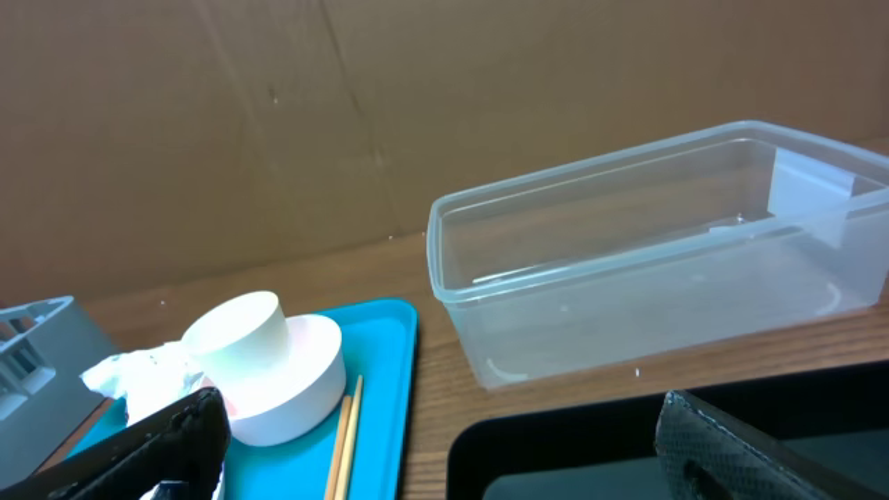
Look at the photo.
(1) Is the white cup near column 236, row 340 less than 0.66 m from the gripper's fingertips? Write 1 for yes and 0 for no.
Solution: 1
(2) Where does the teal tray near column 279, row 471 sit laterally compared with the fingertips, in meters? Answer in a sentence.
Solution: Lining my fingers up with the teal tray near column 279, row 471 takes a sideways move of 0.118 m left.
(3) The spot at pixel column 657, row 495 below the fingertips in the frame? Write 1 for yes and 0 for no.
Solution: 1.
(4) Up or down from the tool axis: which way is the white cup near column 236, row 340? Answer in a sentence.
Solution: To aim directly at the white cup near column 236, row 340, the end effector must shift, in its own frame, down.
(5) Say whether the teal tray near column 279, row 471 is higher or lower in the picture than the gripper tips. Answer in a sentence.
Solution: In the picture, the teal tray near column 279, row 471 appears lower than the gripper tips.
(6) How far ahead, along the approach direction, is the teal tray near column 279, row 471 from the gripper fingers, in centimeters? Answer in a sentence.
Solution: The forward offset of the teal tray near column 279, row 471 from the gripper's fingertips along the tool axis is 15.7 cm.
